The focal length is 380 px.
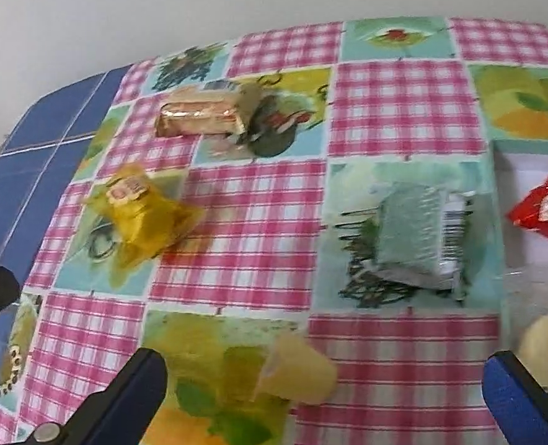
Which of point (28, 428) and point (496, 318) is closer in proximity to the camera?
point (496, 318)

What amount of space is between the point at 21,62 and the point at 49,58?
92 millimetres

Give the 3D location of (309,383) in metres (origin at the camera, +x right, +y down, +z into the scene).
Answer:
(0.016, 0.080, 0.178)

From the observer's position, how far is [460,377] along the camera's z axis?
0.179 m

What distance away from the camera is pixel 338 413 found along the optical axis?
0.622ft

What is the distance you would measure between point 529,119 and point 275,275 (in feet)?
0.776

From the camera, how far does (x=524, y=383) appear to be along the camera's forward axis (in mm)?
73

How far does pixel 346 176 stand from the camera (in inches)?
10.88

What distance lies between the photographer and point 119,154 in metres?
0.379

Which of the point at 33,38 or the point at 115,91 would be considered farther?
the point at 33,38

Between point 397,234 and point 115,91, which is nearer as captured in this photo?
point 397,234

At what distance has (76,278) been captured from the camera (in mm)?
304

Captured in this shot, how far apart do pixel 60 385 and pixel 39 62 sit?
57.5cm

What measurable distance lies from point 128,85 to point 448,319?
0.456m

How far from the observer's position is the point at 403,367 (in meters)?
0.193

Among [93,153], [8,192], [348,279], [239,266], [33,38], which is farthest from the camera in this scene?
[33,38]

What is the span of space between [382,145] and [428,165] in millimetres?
40

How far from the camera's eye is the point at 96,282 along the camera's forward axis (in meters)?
0.294

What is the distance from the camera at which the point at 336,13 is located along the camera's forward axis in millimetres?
393

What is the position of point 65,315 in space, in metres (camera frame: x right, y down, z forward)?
(-0.181, 0.076, 0.286)

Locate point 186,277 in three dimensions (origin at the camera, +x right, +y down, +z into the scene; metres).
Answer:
(-0.064, 0.039, 0.270)

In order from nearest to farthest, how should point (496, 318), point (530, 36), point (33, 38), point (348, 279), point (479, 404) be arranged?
1. point (479, 404)
2. point (496, 318)
3. point (348, 279)
4. point (530, 36)
5. point (33, 38)

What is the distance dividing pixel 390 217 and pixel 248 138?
158 mm
